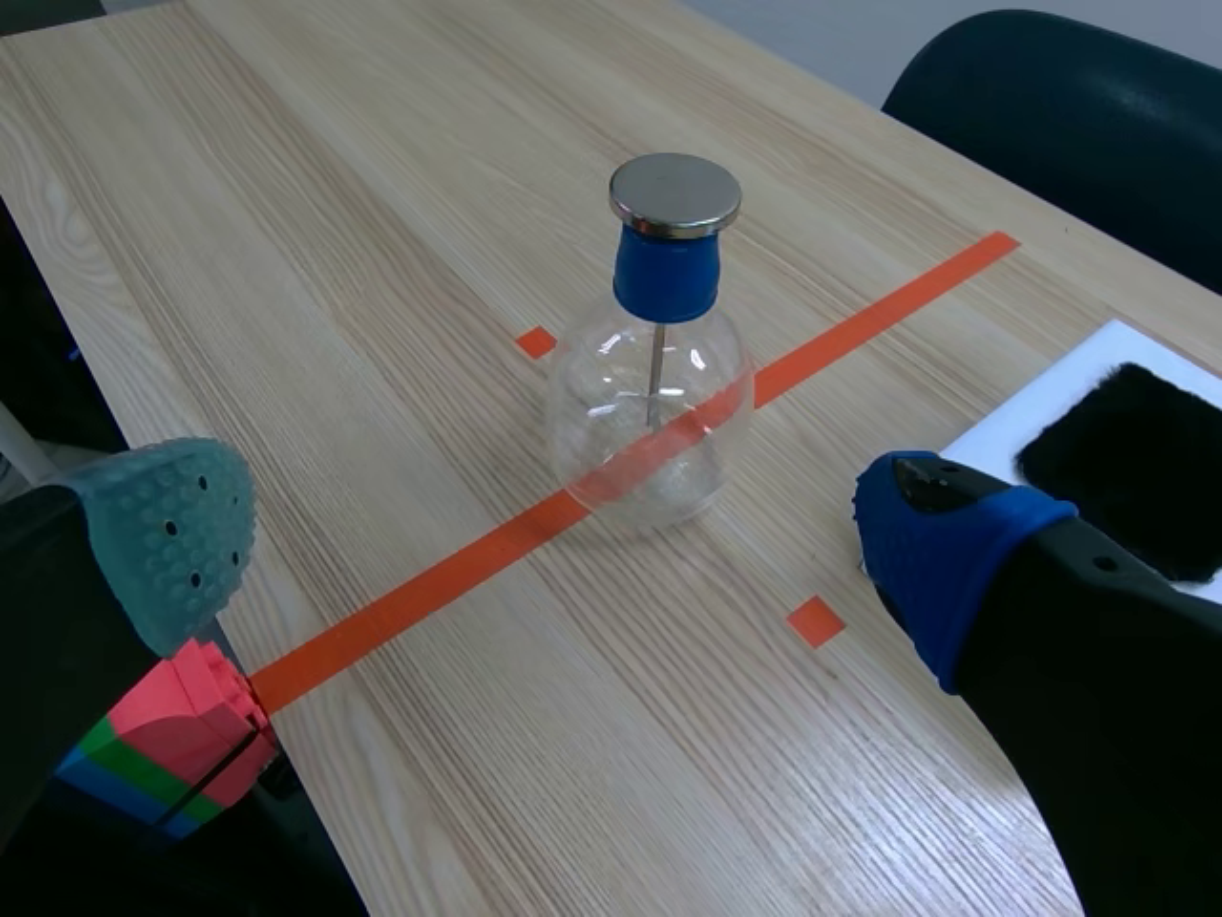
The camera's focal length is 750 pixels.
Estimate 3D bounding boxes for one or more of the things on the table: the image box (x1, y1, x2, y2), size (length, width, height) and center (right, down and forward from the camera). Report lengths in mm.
clear glass bottle: [548, 153, 754, 525], [75, 68, 157], [17, -33, 312] mm

